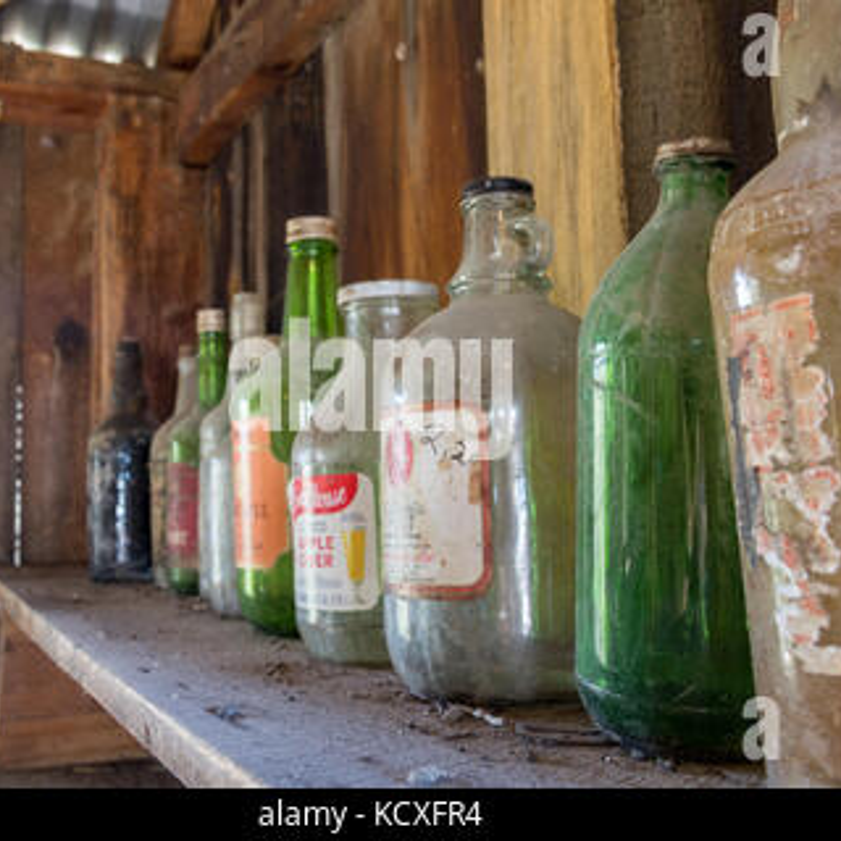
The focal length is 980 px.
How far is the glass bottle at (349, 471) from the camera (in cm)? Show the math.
Opposite edges: (381, 280), (325, 659)
Real size ≈ 27.3 cm
Apparent size = √((381 − 325)² + (659 − 280)²) = 383 px
Depth = focal length × real size ÷ apparent size = 980 × 27.3 ÷ 383 = 69.9 cm
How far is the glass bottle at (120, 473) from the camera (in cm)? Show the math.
Opposite edges: (122, 338), (117, 581)
Real size ≈ 36.3 cm
Apparent size = √((122 − 117)² + (581 − 338)²) = 243 px
Depth = focal length × real size ÷ apparent size = 980 × 36.3 ÷ 243 = 146.4 cm
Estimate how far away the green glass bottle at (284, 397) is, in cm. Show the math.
Opposite edges: (308, 214), (250, 622)
Real size ≈ 35.9 cm
Apparent size = √((308 − 250)² + (622 − 214)²) = 412 px
Depth = focal length × real size ÷ apparent size = 980 × 35.9 ÷ 412 = 85.4 cm
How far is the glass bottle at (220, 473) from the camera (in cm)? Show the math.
Opposite edges: (240, 291), (213, 611)
Real size ≈ 34.0 cm
Apparent size = √((240 − 213)² + (611 − 291)²) = 321 px
Depth = focal length × real size ÷ apparent size = 980 × 34.0 ÷ 321 = 103.8 cm
